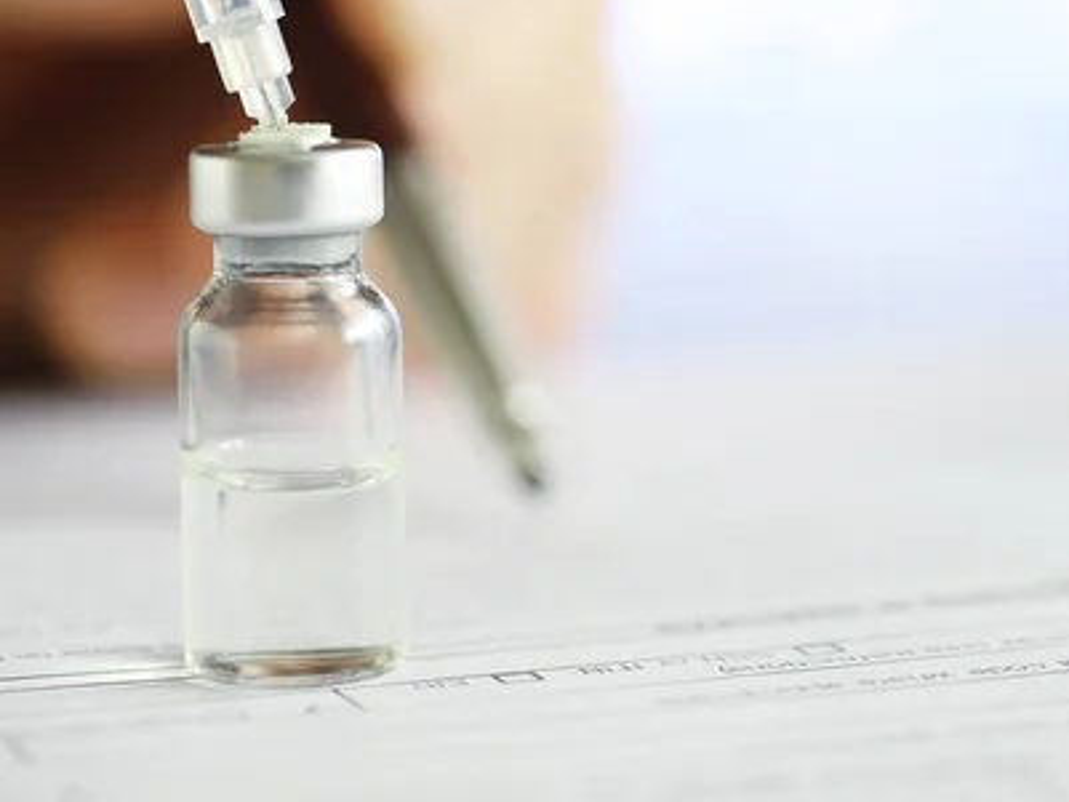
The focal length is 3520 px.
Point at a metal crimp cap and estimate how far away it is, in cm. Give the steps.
Position in the image: (286, 185)
Opposite edges: (190, 187), (382, 179)
Apparent size = √((382 - 190)² + (187 - 179)²) = 192 px
Real size ≈ 1.3 cm
Distance = focal length · real size / apparent size = 3520 · 1.3 / 192 = 23.8 cm
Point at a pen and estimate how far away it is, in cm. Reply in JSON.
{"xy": [425, 235], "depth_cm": 30.5}
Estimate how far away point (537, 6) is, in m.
0.37
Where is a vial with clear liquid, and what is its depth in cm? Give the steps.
Position in the image: (291, 419)
Opposite edges: (286, 131), (297, 680)
Apparent size = √((297 - 286)² + (680 - 131)²) = 549 px
Real size ≈ 3.9 cm
Distance = focal length · real size / apparent size = 3520 · 3.9 / 549 = 25.0 cm
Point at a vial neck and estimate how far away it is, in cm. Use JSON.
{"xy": [289, 257], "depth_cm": 24.2}
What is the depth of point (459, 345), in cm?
30.5
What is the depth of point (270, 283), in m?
0.25
